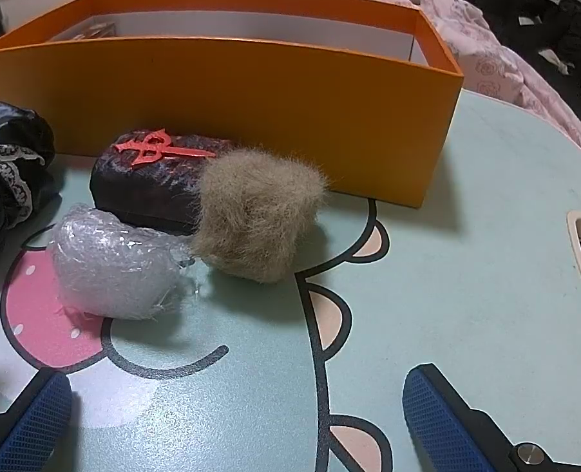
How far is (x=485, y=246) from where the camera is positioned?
19.7cm

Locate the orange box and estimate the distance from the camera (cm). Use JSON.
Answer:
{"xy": [237, 102], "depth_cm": 17.5}

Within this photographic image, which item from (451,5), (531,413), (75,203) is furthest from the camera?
(451,5)

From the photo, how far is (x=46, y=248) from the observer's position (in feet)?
0.518

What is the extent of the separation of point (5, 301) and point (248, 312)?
0.104 metres

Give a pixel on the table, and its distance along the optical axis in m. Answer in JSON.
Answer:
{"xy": [462, 219], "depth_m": 0.209}

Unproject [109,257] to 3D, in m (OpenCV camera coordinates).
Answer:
(-0.060, 0.007, 0.124)

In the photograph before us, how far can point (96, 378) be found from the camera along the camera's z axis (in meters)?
0.121

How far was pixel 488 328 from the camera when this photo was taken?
16.1 centimetres

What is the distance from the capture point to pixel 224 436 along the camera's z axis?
115 mm

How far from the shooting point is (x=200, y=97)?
175 millimetres

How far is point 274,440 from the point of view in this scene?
0.117 metres

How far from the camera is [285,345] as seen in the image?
0.143 m

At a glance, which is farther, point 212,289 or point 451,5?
point 451,5

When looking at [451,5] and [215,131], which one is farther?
[451,5]

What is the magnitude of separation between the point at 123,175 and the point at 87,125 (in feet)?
0.224

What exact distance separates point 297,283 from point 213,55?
0.104m

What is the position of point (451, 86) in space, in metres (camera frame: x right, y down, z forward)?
(0.069, -0.063, 0.152)

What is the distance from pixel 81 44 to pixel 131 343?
14.1 cm
